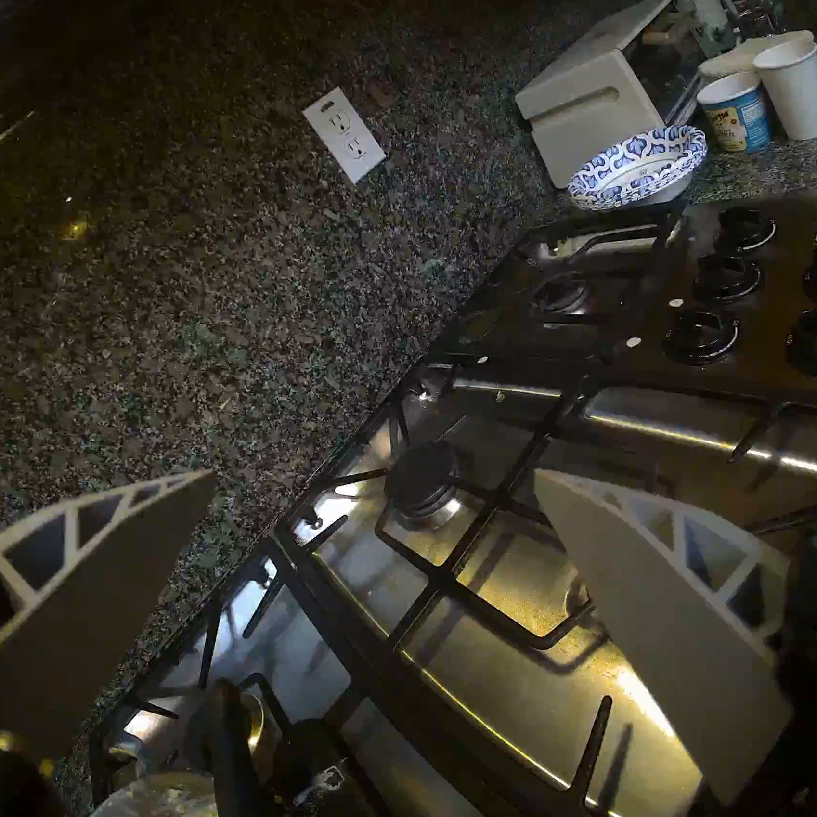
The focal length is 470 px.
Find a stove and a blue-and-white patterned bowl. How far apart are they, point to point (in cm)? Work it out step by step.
Stove: at (734, 360), depth ≈ 33.8 cm
Blue-and-white patterned bowl: at (666, 171), depth ≈ 50.7 cm
Offset across the image ≈ 22.5 cm
Depth offset = 50.7 − 33.8 = 16.9 cm
Distance = √(offset across the image² + depth offset²) = √(22.5² + 16.9²) = 28.1 cm
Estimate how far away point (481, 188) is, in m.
0.737
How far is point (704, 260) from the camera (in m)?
0.405
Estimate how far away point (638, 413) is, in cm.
37.2
